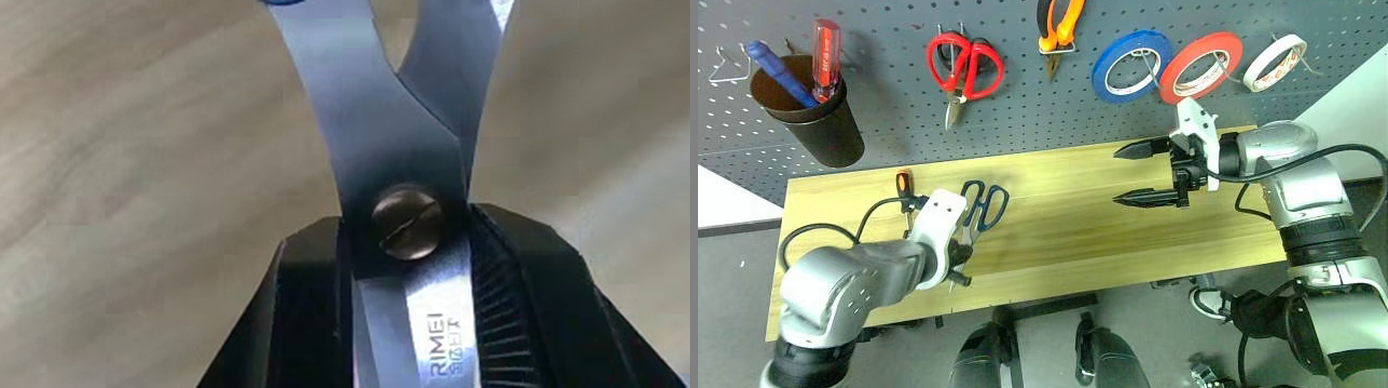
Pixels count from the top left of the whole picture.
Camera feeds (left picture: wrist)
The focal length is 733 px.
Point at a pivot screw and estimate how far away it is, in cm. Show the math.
Position in the image: (407, 224)
Endpoints: (371, 222), (448, 222)
Apparent size = 448 − 371 = 77 px
Physical size ≈ 1.0 cm
Distance from the camera = focal length × physical size / apparent size = 733 × 1.0 / 77 = 9.5 cm
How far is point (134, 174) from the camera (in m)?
0.150
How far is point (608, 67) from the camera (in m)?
0.160
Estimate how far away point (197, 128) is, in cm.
15.0
